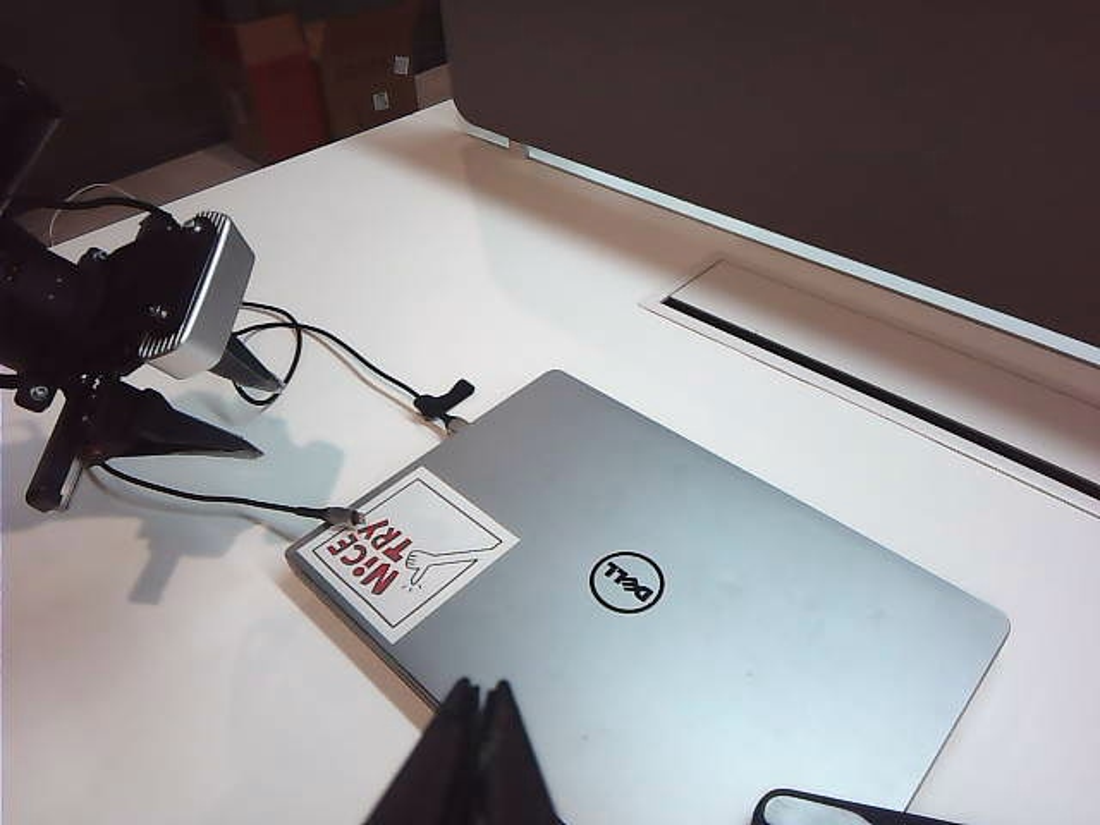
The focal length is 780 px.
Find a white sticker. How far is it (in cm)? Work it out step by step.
Location: (425, 542)
Edge pixels: (348, 597), (467, 498)
Size in the image = sqrt((467 - 348)^2 + (597 - 498)^2) = 155 px
Actual size ≈ 8.9 cm
Distance from the camera = focal length * actual size / size in the image = 780 * 8.9 / 155 = 44.8 cm
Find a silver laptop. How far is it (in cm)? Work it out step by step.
Location: (705, 645)
Edge pixels: (375, 491), (915, 789)
Size in the image = sqrt((915 - 375)^2 + (789 - 491)^2) = 617 px
Actual size ≈ 32.1 cm
Distance from the camera = focal length * actual size / size in the image = 780 * 32.1 / 617 = 40.6 cm
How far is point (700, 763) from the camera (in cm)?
34.9
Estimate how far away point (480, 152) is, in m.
0.923
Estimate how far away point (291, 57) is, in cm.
252.0
